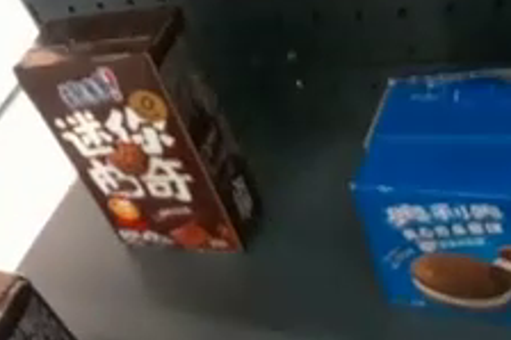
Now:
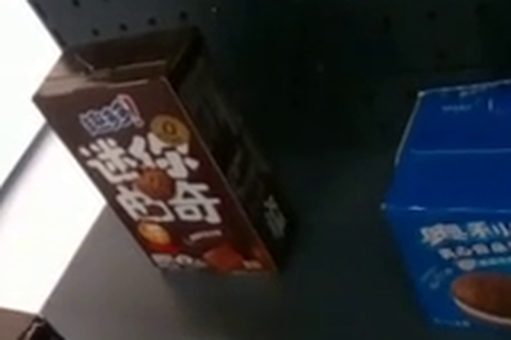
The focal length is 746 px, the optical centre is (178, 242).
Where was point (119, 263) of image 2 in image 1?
[87, 237]
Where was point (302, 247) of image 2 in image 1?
[266, 229]
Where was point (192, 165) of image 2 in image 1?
[167, 141]
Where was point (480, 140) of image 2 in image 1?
[445, 128]
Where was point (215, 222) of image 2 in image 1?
[185, 199]
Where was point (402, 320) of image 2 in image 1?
[362, 299]
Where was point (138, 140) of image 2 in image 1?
[115, 114]
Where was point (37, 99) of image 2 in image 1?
[18, 69]
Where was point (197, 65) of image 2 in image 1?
[177, 43]
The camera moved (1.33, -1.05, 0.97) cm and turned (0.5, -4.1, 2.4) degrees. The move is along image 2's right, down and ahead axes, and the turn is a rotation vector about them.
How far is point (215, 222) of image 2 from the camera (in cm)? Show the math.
Same point in image 1: (185, 199)
Lens distortion: small
Without the rotation = (185, 199) rotated by (-0.5, 4.1, -2.4) degrees = (237, 204)
Parallax in x = 237 - 215 = 22 px
Pixels from centre = 237 - 178 = 59 px
Depth = (focal length * move right - pixels from centre * move ahead) / parallax = (746 * 1.33 - 59 * 0.97) / 22 = (992.18 - 57.23) / 22 = 934.95 / 22 = 42.5 cm
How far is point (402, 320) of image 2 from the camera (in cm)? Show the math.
Same point in image 1: (362, 299)
Lens distortion: small
Without the rotation = (362, 299) rotated by (-0.5, 4.1, -2.4) degrees = (422, 298)
Parallax in y = 298 - 320 = -22 px
Pixels from centre = 298 - 242 = 56 px
Depth = (focal length * move down - pixels from centre * move ahead) / parallax = (746 * (-1.05) - 56 * 0.97) / (-22) = (-783.3 - 54.32) / (-22) = -837.62 / (-22) = 38.1 cm
